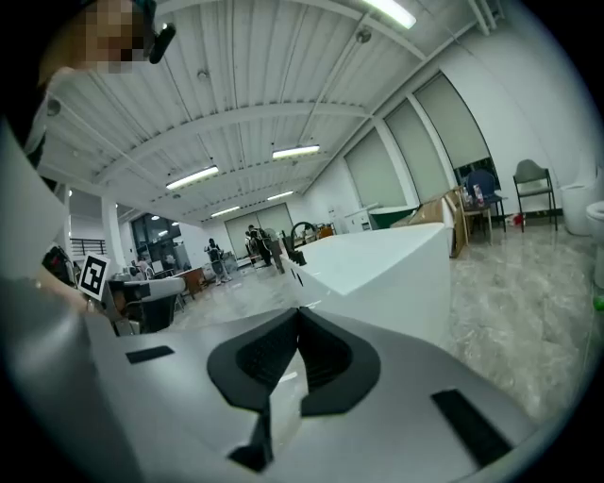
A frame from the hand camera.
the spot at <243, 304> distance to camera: 82.0 in
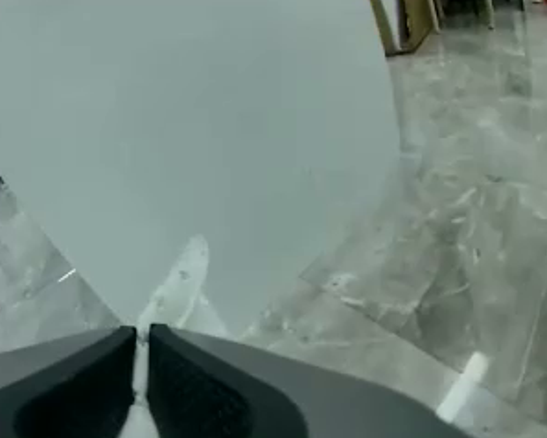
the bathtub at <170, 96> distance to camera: 10.8 in
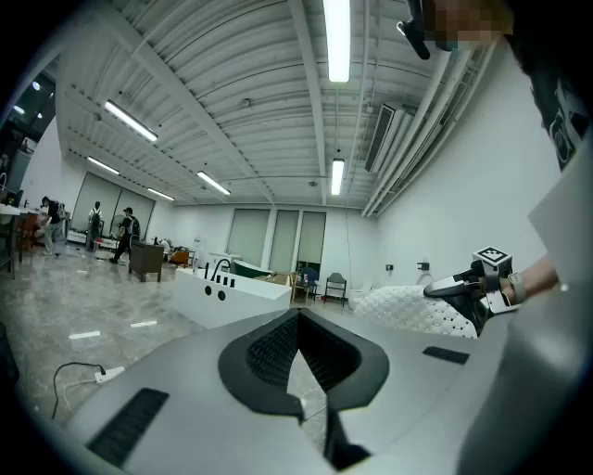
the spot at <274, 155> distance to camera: 103.8 in
